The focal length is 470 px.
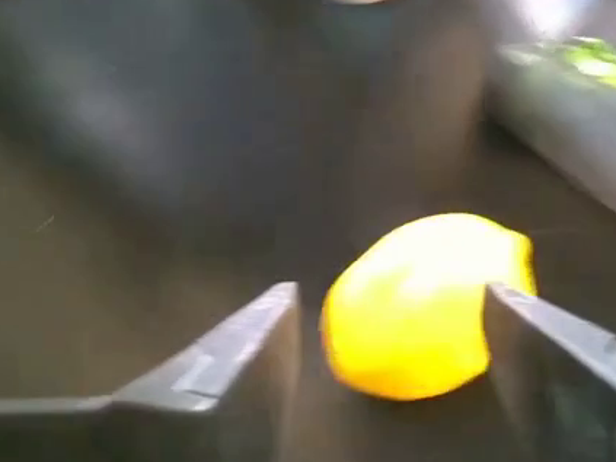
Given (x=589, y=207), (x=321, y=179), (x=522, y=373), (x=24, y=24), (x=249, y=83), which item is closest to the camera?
(x=522, y=373)

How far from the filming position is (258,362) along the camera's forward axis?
76 mm

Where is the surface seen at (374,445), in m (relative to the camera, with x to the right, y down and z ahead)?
(0.023, 0.073, 0.160)

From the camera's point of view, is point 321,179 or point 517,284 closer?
point 517,284

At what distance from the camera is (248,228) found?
0.213 meters

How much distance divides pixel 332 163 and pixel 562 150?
0.324ft

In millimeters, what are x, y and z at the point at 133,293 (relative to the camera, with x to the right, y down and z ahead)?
(-73, 26, 208)

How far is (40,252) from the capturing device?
0.754ft

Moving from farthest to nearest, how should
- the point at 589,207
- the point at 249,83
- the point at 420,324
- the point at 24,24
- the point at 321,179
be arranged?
1. the point at 24,24
2. the point at 249,83
3. the point at 321,179
4. the point at 589,207
5. the point at 420,324

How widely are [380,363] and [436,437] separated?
4.2 centimetres

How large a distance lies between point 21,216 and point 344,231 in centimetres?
16.1

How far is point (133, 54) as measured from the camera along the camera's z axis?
291 millimetres

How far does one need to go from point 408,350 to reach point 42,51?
302mm

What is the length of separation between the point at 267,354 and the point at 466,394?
0.107 meters

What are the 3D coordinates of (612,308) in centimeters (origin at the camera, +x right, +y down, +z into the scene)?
(11.2, 2.8, 16.4)

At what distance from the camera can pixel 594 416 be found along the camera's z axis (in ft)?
0.207

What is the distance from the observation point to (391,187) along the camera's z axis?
0.208 metres

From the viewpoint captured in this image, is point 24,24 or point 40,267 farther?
point 24,24

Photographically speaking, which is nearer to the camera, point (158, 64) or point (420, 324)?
point (420, 324)

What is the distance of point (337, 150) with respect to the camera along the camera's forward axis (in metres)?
0.224

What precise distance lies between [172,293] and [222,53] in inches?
5.78

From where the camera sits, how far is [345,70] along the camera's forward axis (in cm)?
24.9

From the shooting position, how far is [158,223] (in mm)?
224
